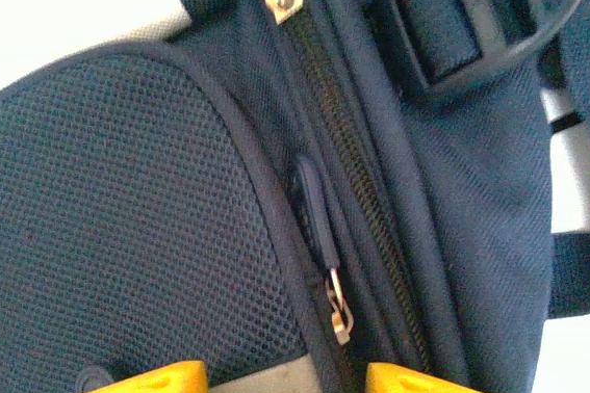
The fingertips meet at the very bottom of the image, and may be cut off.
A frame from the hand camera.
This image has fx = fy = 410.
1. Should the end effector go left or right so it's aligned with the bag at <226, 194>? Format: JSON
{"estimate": "left"}
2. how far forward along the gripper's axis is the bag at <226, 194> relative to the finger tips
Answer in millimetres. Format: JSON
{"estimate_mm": 20}
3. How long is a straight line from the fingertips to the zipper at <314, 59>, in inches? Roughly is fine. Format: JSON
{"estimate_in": 3}
